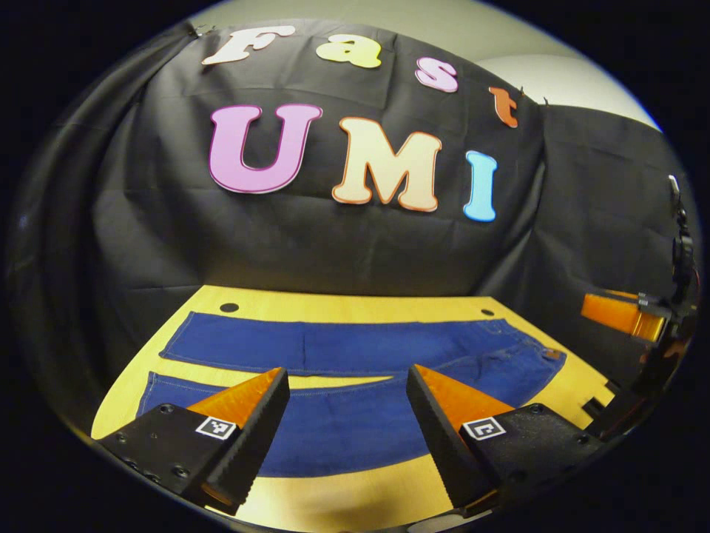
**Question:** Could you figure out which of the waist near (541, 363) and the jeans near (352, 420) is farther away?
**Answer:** waist

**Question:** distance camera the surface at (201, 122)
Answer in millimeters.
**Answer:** 412

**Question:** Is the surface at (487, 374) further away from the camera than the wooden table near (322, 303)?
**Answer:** no

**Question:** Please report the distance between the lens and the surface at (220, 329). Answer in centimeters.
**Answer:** 45

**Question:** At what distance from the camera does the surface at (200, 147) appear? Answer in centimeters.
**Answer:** 44

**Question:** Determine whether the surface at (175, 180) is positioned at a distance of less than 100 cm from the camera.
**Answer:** yes

